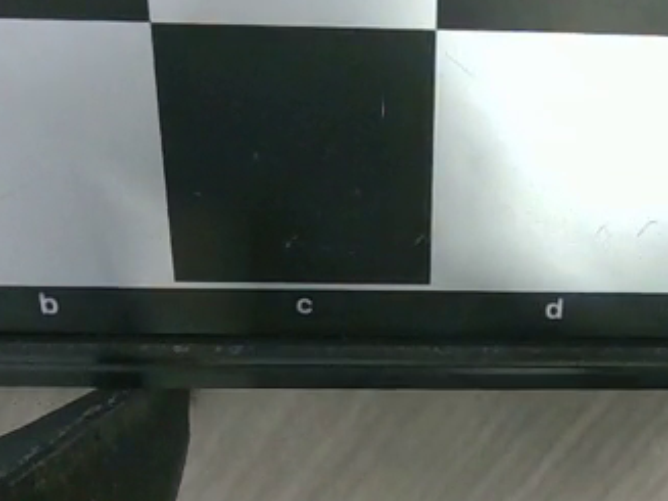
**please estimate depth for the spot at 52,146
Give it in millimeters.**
about 126 mm

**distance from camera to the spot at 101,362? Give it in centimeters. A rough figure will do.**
about 13 cm

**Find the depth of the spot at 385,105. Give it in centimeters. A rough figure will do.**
about 12 cm

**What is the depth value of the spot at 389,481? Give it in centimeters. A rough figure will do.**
about 16 cm

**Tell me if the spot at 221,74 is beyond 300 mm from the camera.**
no

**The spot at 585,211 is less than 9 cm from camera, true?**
no

